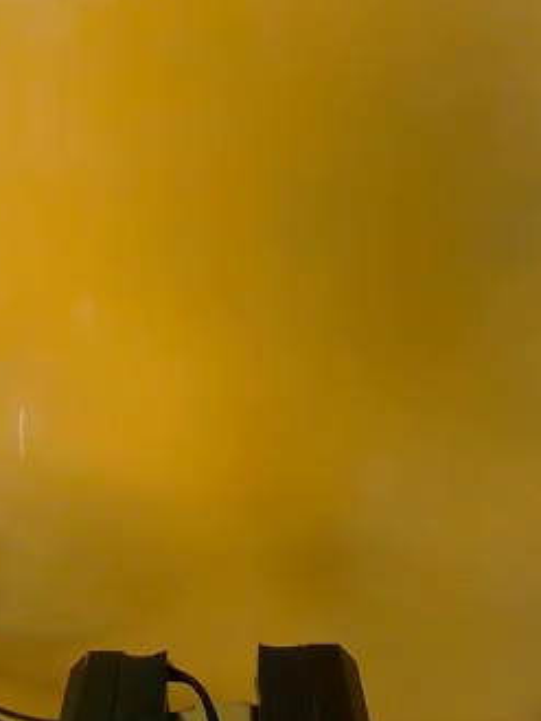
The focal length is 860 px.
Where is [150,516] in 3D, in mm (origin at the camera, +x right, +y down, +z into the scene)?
(-17, 21, 121)

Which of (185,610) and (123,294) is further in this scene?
(185,610)

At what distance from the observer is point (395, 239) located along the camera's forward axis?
0.340ft

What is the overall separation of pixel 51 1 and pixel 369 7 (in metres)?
0.034

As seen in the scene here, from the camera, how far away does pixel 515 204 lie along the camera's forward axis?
0.337 feet

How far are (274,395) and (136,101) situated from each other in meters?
0.041

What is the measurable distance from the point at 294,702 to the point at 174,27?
74mm

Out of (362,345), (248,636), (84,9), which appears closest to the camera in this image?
(84,9)

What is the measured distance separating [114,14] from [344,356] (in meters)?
0.050

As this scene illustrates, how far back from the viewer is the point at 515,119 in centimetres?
9.8

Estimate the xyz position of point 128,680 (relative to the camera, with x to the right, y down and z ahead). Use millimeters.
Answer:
(-16, 35, 98)

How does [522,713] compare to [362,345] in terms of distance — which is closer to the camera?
[362,345]

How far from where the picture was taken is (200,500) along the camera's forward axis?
120mm

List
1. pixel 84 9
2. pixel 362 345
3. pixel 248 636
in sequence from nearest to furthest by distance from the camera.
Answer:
pixel 84 9, pixel 362 345, pixel 248 636

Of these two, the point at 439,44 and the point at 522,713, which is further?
the point at 522,713

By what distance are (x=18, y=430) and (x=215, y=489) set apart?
2.8 centimetres

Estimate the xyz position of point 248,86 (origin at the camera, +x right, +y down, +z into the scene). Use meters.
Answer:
(-0.002, -0.031, 0.093)

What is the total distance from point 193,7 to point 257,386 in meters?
0.048

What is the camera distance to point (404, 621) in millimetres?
133

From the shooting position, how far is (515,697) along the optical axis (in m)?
0.142

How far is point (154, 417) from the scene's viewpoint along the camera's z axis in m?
0.113

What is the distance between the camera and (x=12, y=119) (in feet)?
0.306

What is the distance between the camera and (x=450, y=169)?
0.328 ft
